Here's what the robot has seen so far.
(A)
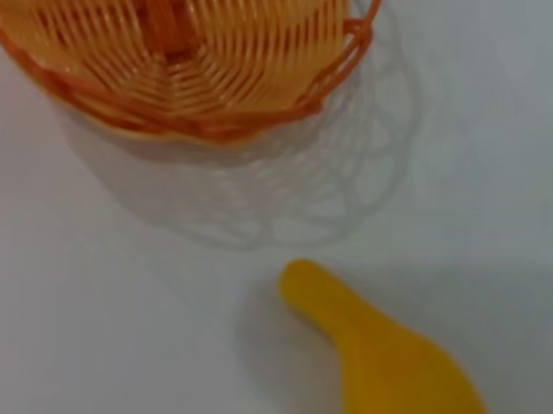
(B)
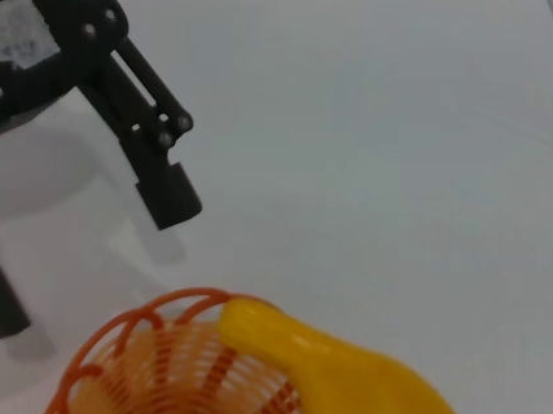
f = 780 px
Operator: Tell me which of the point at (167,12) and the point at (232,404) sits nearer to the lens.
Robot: The point at (232,404), I think.
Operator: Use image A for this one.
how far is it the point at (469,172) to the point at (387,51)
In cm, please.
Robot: About 5.1 cm.
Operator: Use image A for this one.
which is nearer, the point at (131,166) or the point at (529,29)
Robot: The point at (131,166) is closer to the camera.
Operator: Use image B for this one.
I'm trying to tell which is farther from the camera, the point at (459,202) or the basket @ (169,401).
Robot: That's the point at (459,202).
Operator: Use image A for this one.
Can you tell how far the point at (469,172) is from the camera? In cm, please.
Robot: 25.1 cm.
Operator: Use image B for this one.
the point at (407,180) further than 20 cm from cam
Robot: yep
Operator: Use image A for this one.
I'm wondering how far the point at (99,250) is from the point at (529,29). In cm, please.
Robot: Just about 16.8 cm.
